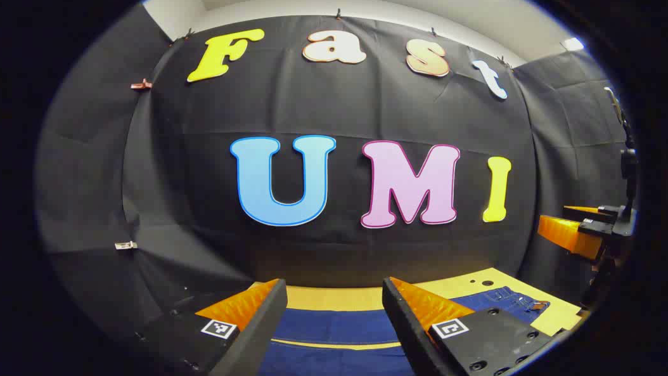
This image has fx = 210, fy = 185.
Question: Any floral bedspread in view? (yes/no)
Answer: no

Question: distance camera the black cloth wall @ (x=336, y=108)
In centimetres, please.
Answer: The camera is 59.2 cm from the black cloth wall @ (x=336, y=108).

Question: Give a pixel on a light wooden table, and its distance along the optical axis in centimetres.
Answer: (x=336, y=298), 68.0 cm

Question: Depth estimate for point (x=346, y=259), please. In centimetres, please.
Answer: 68.6 cm.

